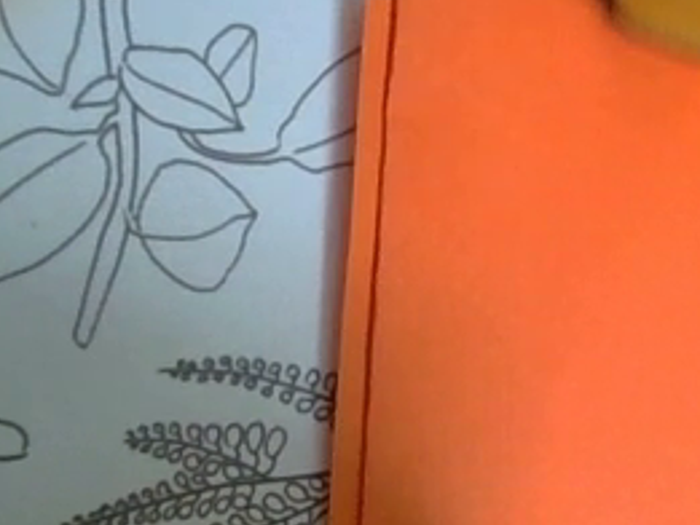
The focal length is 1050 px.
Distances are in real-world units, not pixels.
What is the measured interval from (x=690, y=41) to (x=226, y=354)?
0.046m

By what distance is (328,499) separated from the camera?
0.087m

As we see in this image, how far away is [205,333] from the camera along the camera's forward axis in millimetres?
80

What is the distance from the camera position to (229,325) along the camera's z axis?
0.081 metres

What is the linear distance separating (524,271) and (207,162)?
0.031m

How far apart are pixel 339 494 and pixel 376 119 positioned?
1.23 inches

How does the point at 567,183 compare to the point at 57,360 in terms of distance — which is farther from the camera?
the point at 567,183

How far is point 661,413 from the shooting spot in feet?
0.344

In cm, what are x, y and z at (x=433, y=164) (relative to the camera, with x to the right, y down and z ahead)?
(0.7, -0.8, 8.8)

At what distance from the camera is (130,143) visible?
7.6 centimetres

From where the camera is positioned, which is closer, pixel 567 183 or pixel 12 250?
pixel 12 250

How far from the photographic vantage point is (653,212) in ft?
0.332

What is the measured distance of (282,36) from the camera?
0.267 ft

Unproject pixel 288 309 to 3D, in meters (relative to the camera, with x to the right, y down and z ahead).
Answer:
(-0.005, 0.004, 0.084)

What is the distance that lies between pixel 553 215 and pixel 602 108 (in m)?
0.011

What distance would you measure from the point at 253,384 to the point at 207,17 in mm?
28

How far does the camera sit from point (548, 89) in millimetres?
93

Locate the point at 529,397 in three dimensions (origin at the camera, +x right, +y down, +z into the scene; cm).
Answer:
(1.7, 1.3, 9.6)

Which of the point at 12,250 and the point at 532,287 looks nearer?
the point at 12,250

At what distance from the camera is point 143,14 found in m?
0.076
